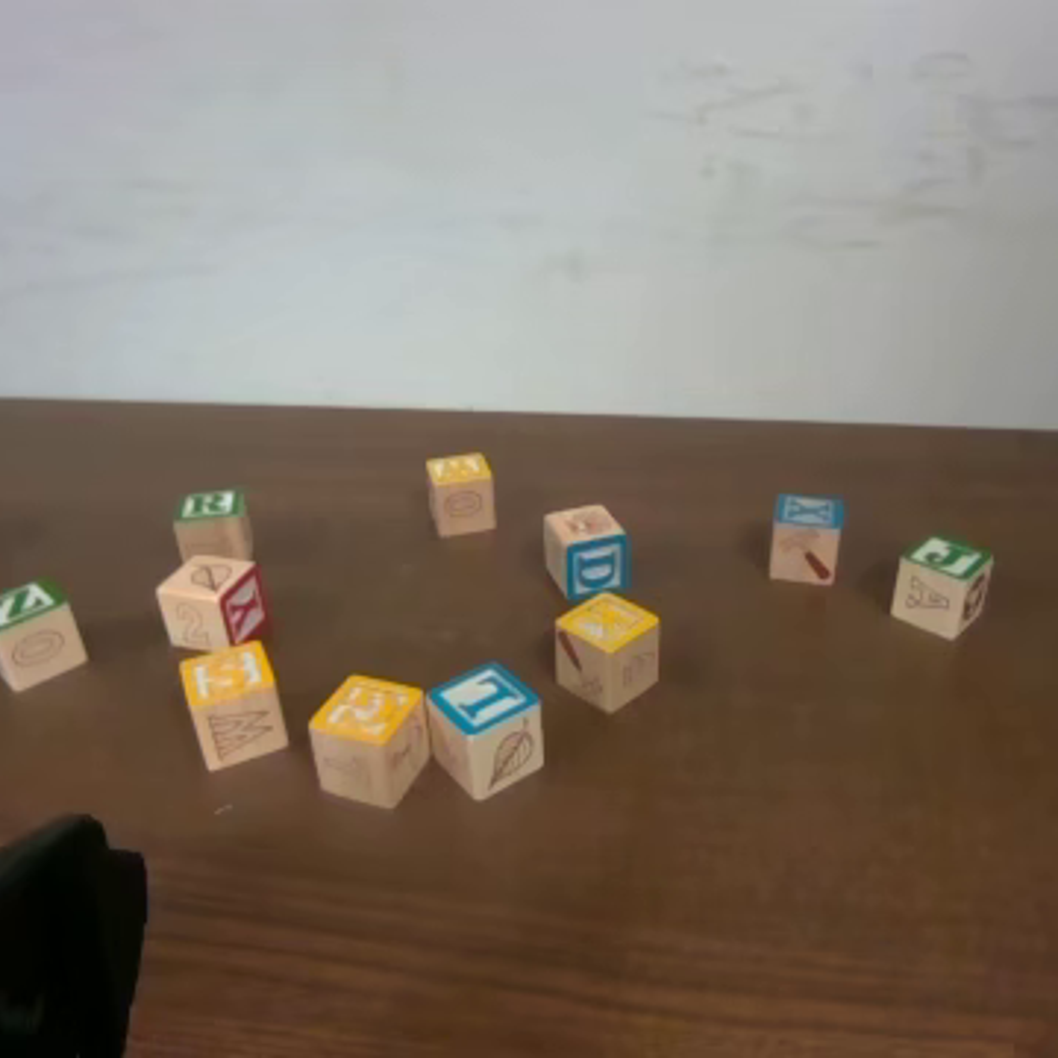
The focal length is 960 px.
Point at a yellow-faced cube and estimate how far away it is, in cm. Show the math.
Pixel: (606, 636)
Edge pixels: (608, 595), (608, 709)
Span in pixels = 709 - 595 = 114 px
Real span ~ 4.6 cm
Depth = focal length * real span / span in pixels = 960 * 4.6 / 114 = 38.7 cm
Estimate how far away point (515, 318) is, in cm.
61.8
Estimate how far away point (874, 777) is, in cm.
34.6
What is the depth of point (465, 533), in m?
0.51
